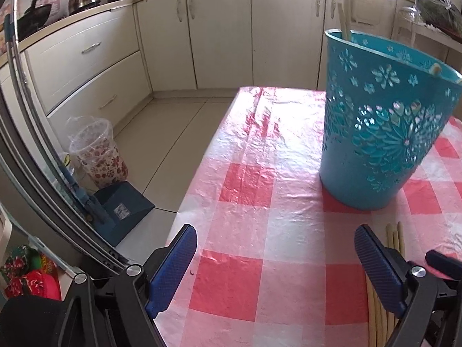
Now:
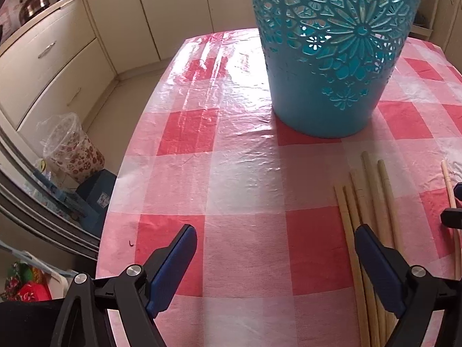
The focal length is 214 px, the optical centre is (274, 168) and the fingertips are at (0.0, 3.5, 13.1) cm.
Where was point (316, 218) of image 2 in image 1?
[347, 271]
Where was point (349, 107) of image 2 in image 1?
[383, 190]
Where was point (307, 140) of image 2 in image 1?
[345, 209]
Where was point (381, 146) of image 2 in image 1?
[401, 219]
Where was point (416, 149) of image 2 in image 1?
[427, 222]
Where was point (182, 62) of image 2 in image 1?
[239, 112]
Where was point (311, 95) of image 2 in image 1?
[358, 179]
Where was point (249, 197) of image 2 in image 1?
[298, 250]
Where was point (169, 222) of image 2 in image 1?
[230, 261]
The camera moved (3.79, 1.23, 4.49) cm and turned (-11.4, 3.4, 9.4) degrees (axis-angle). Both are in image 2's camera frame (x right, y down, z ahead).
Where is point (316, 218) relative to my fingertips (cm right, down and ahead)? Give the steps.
Same point in image 1: (347, 271)
Lens distortion: too large to triangulate
Estimated depth ~ 13.9 cm
Right of the camera ~ 2.8 cm
Down from the camera ~ 3.4 cm
Offset = (right, down, depth) - fingertips = (2.8, 3.4, 13.9) - (0.0, 3.5, 13.1) = (2.8, -0.1, 0.8) cm
Between the fingers? maybe
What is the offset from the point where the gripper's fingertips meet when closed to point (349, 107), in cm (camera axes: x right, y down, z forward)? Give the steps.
Same point in image 1: (383, 190)
Lens distortion: too large to triangulate
Estimated depth ~ 14.7 cm
Right of the camera ~ 5.6 cm
Down from the camera ~ -4.5 cm
Offset = (right, down, depth) - fingertips = (5.6, -4.5, 14.7) - (0.0, 3.5, 13.1) = (5.6, -8.0, 1.6) cm
Between the fingers? no
